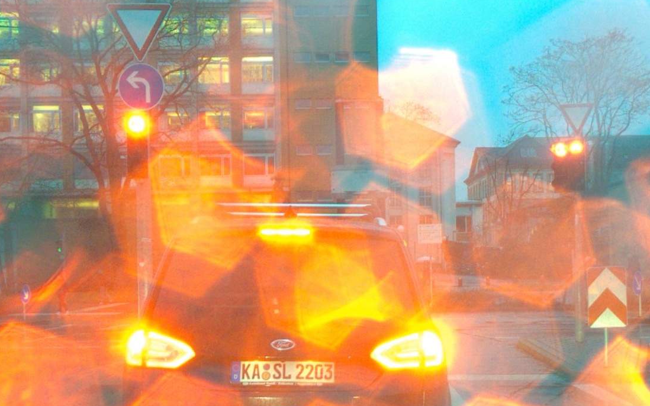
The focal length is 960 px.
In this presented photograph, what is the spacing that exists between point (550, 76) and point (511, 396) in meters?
5.58

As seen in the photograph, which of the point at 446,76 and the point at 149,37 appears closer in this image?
the point at 149,37

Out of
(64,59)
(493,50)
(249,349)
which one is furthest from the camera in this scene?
(493,50)

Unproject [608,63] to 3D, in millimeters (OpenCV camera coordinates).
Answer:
(4537, -2132, 15300)

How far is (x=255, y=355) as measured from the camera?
4694 mm

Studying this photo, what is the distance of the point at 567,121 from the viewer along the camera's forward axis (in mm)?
15479

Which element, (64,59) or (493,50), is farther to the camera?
(493,50)

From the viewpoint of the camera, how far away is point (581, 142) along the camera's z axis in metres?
12.5

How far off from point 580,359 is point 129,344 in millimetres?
8902

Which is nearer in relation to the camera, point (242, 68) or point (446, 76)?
point (242, 68)

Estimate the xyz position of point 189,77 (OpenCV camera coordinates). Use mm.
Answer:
(-1785, -1580, 12834)

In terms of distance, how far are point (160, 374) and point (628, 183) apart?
39.8 ft

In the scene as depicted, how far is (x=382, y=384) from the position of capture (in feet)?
15.2

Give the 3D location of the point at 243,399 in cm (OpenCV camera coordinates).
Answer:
(-40, 91, 462)

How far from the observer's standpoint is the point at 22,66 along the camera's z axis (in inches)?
488

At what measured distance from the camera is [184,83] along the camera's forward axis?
1278 cm

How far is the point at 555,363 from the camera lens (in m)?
12.3

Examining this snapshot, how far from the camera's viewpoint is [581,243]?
12.4 m

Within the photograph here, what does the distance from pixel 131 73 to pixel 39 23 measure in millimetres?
1258

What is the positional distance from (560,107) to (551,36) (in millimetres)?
1105

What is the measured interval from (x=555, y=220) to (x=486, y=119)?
11.9ft

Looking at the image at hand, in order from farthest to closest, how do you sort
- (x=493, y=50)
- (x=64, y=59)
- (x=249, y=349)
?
1. (x=493, y=50)
2. (x=64, y=59)
3. (x=249, y=349)

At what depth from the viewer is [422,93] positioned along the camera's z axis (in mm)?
15891
